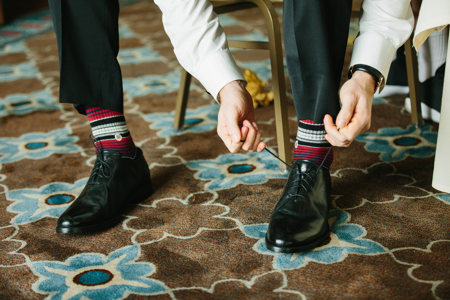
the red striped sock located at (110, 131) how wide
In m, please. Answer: 0.079 meters
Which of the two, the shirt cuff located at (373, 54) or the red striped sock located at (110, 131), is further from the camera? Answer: The red striped sock
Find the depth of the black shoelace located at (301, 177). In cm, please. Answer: 99.4 centimeters
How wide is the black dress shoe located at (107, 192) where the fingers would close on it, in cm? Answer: 9.7 centimeters
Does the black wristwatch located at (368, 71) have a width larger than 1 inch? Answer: Yep
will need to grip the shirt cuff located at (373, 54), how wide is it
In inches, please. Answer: 3.3 inches
